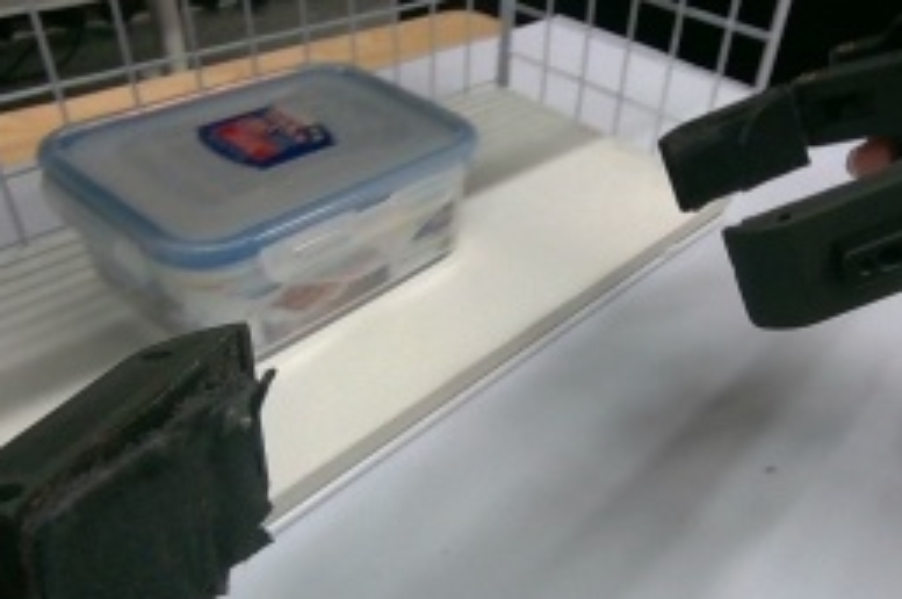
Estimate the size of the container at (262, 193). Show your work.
Physical span ≈ 12.0 cm
Edge pixels: (92, 257), (467, 163)
Span in the image = √((467 − 92)² + (257 − 163)²) = 387 px
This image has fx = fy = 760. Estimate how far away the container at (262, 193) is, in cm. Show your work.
Distance from the camera = focal length × physical span / span in the image = 760 × 12.0 / 387 = 23.6 cm
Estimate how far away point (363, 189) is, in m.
0.23
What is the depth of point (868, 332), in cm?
32.0
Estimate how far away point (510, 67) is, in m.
0.43
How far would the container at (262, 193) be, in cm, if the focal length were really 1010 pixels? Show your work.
Distance from the camera = focal length × physical span / span in the image = 1010 × 12.0 / 387 = 31.3 cm
